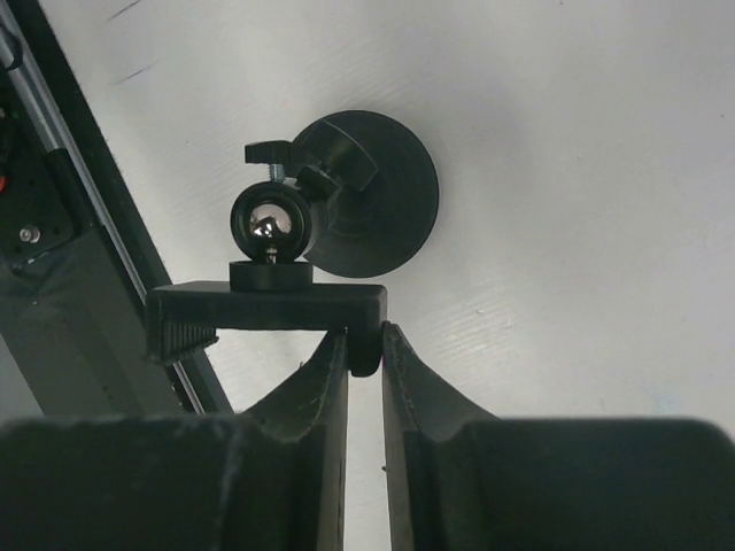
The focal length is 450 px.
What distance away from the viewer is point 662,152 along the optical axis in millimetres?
278

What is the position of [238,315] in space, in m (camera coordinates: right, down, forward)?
(-0.040, 0.010, 0.136)

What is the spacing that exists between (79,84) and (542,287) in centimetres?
36.5

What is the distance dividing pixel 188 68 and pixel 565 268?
0.967 ft

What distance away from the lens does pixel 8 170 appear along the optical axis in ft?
1.100

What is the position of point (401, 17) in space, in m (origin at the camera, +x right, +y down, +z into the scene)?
(0.021, -0.169, 0.285)

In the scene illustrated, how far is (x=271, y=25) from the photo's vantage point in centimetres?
29.8

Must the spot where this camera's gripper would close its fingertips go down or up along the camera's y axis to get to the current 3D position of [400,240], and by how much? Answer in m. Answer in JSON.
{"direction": "up", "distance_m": 0.046}

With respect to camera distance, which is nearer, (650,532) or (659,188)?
(650,532)

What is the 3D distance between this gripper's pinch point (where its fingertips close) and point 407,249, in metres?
0.166

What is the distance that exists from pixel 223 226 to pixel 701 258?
0.327 metres

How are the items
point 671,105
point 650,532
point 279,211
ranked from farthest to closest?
point 671,105, point 279,211, point 650,532

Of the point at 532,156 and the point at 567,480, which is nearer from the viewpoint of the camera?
the point at 567,480

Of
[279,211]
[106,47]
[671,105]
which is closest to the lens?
[279,211]

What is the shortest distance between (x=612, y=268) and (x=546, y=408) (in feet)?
0.357

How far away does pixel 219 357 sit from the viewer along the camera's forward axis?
13.94 inches

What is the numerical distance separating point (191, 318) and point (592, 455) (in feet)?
0.419

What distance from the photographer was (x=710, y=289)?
289mm

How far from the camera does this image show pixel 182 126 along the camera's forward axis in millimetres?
321

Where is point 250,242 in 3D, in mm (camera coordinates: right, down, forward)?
(-38, -12, 143)

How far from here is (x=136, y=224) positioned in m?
0.343

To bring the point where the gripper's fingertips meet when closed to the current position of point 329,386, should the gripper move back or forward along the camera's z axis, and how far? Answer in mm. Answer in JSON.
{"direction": "back", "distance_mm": 56}

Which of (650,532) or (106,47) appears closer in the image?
(650,532)

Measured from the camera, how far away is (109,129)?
1.085 ft

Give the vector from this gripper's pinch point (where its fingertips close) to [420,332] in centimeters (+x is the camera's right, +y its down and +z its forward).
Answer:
(3.9, 1.9, 17.5)

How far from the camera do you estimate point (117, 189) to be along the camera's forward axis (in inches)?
13.35

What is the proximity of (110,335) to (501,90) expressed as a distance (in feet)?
1.138
